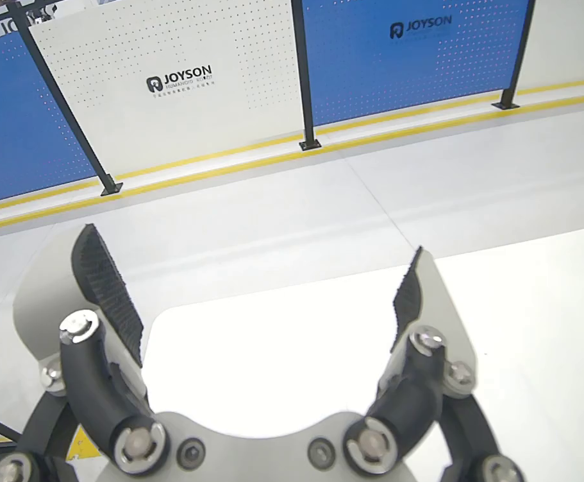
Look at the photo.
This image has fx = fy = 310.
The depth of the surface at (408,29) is 1.84 m.
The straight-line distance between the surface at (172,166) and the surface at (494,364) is 2.19 m.
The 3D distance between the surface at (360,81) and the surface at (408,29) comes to 0.38 m.
